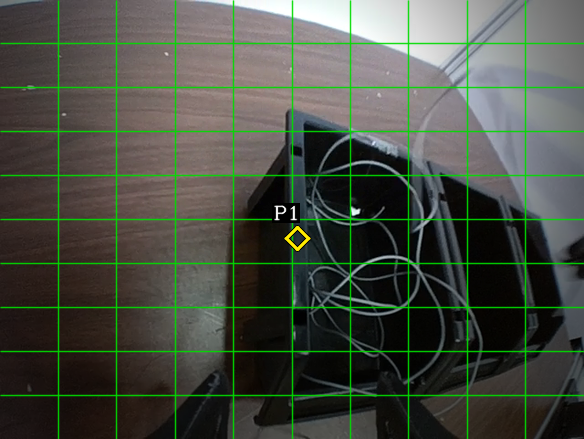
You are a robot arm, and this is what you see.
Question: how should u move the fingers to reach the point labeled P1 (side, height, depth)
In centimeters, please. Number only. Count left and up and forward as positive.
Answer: (0.3, 2.3, 6.6)

